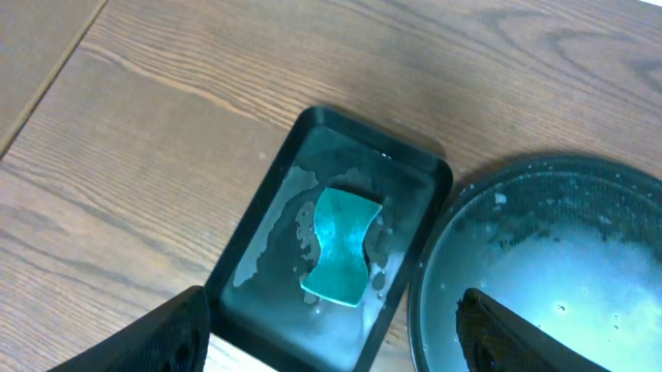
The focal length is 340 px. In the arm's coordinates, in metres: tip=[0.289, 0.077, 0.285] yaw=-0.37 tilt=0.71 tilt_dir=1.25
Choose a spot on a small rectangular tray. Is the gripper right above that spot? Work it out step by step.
Small rectangular tray: at (306, 334)
Spot straight below the gripper: (341, 281)
Offset right in the picture ≈ -0.037 m
Offset up in the picture ≈ -0.057 m
Picture right, in the arm's axes = (cos(yaw), sin(yaw)) = (cos(-0.37), sin(-0.37)) = (0.932, -0.362)
Picture up, in the arm's axes = (-sin(yaw), cos(yaw)) = (0.362, 0.932)
Move = offset right × picture right + offset up × picture up = -0.037 × (0.932, -0.362) + (-0.057) × (0.362, 0.932) = (-0.055, -0.040) m
New position = tip + move = (0.289, 0.077) + (-0.055, -0.040) = (0.234, 0.037) m
Length of the move = √((-0.055)² + (-0.040)²) = 0.068 m
Lined up (within 0.02 m)? 0.068 ≥ 0.02, so no
